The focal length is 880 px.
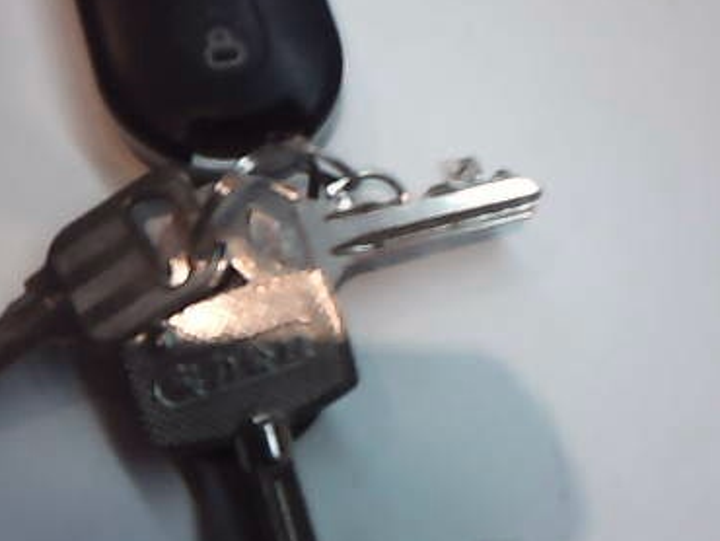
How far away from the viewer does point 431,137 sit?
133 mm

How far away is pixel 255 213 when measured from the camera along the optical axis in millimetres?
111

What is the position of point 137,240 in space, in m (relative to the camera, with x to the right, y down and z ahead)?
(-0.027, -0.004, 0.107)

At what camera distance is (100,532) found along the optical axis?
10.9 cm

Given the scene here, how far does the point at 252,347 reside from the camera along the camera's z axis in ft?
0.35

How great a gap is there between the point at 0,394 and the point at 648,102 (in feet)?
0.34

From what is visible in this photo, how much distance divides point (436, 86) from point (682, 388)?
2.26 inches

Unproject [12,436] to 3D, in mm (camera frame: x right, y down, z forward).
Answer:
(-43, 20, 111)

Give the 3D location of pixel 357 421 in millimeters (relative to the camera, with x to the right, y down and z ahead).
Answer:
(0, 20, 118)

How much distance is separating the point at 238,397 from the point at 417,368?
2.8 centimetres

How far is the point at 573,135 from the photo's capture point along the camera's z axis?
0.448ft

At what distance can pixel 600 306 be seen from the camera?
0.13 m

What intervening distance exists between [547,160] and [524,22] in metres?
0.03

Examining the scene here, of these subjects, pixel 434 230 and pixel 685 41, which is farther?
pixel 685 41

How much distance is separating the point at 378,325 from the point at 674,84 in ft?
0.21

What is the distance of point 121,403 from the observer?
0.11m

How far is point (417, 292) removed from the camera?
125 mm

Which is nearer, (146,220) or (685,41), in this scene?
(146,220)

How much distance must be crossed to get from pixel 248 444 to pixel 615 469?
0.05 m

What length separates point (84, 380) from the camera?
115 mm
